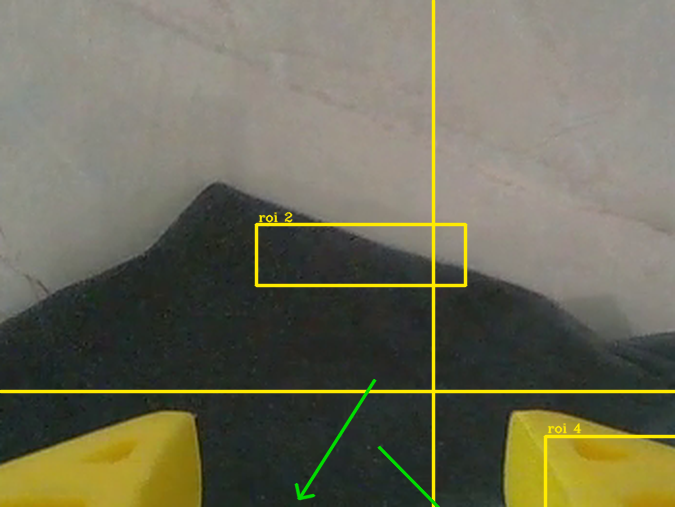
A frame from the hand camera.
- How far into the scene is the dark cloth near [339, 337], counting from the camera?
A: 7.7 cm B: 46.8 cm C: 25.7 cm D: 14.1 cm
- D: 14.1 cm
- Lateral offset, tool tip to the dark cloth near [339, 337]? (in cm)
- left 0.2 cm
